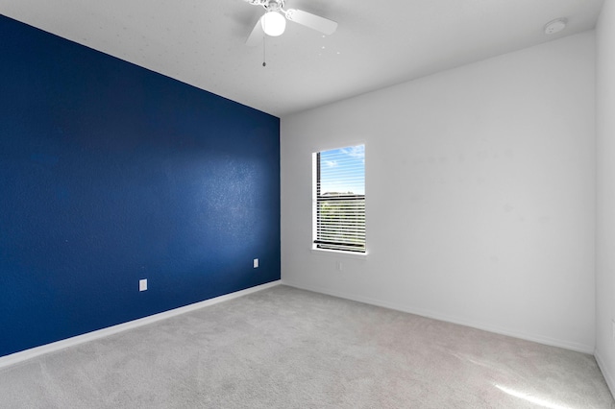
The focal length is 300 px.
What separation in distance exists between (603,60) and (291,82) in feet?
9.01

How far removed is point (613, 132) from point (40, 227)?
4.38 metres

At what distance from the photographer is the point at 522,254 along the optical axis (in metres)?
2.79

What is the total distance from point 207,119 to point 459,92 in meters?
2.99

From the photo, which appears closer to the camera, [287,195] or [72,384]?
[72,384]

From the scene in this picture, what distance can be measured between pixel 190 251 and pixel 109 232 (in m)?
0.93

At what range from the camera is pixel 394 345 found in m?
2.64

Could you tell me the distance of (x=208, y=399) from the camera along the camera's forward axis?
1.90 m

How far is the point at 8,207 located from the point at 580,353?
15.8ft

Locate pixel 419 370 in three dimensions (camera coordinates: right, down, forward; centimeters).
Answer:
(84, 124, 223)

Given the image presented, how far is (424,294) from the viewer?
3.39m

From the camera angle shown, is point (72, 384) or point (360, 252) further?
point (360, 252)

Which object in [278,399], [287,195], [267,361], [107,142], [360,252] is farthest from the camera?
[287,195]

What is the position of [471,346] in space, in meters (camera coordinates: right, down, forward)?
(1.44, 1.25, 2.62)

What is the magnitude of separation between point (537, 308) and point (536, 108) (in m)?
1.82

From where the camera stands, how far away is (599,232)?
234 cm

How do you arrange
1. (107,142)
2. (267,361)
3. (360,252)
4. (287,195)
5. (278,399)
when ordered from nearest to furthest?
(278,399)
(267,361)
(107,142)
(360,252)
(287,195)

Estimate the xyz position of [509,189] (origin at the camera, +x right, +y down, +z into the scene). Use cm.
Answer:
(194, -14, 285)

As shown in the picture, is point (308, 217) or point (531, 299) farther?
point (308, 217)

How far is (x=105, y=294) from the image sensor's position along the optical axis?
2.91m

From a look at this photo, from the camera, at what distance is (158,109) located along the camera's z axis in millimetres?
3357

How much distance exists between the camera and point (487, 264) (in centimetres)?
298

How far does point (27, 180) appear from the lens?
247cm
